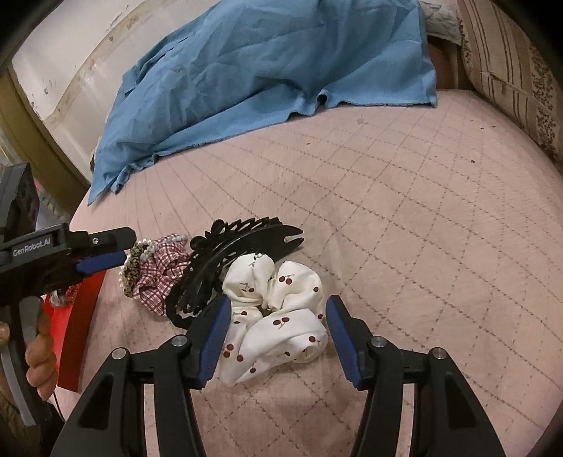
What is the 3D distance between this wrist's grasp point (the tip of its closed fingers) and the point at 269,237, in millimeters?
53

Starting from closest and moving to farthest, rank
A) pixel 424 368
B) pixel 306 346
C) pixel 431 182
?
pixel 424 368
pixel 306 346
pixel 431 182

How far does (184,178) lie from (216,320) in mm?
308

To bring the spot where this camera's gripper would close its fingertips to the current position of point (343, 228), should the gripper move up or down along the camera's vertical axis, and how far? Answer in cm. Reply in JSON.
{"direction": "up", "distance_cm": 4.8}

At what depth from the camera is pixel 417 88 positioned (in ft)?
0.82

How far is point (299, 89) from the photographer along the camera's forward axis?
0.34m

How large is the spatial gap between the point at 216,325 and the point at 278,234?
93mm

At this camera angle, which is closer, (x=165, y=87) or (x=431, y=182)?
(x=431, y=182)

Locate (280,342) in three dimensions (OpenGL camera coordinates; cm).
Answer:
(0.1, -5.0, -10.0)

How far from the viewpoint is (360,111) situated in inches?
11.16

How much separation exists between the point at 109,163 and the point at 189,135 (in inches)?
12.62

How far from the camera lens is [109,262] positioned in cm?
17.3

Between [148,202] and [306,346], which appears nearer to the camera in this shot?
[306,346]

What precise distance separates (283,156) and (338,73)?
0.814ft

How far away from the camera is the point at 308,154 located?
0.25 m

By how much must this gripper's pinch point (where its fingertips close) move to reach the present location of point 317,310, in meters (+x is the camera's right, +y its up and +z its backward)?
(0.023, -0.005, 0.004)

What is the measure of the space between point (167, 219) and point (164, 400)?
271 millimetres

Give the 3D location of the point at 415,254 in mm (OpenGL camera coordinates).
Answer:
(101, -9, -136)

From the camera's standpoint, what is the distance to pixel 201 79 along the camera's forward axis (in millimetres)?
325

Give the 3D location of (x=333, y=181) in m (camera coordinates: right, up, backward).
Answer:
(0.057, 0.062, -0.208)

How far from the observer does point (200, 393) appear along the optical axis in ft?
0.42

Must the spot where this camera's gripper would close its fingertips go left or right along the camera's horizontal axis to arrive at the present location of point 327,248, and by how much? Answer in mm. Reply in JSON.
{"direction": "right", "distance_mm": 38}

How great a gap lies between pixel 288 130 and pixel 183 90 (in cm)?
26.4

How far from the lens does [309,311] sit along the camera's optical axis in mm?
114

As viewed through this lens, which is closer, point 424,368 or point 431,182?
point 424,368

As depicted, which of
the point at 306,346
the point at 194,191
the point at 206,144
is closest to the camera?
the point at 306,346

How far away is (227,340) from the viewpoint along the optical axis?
0.11 meters
